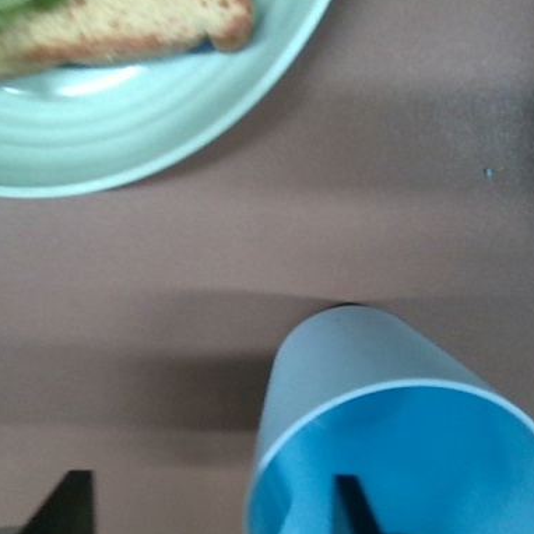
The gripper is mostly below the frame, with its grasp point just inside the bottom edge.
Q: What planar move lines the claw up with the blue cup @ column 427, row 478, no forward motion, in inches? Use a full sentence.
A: Centering the claw on the blue cup @ column 427, row 478 means moving it 2.7 in to the right and 0.2 in up.
